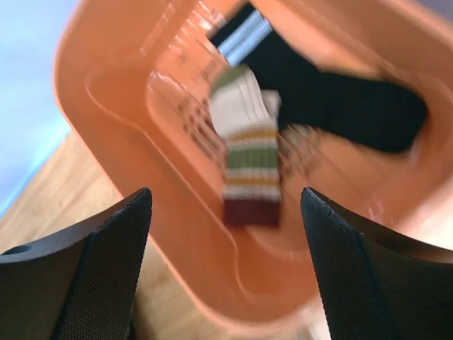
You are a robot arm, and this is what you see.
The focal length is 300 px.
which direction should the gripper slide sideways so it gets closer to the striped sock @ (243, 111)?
right
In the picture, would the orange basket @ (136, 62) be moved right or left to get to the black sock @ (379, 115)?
right
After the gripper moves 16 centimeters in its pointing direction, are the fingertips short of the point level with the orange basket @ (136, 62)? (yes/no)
yes
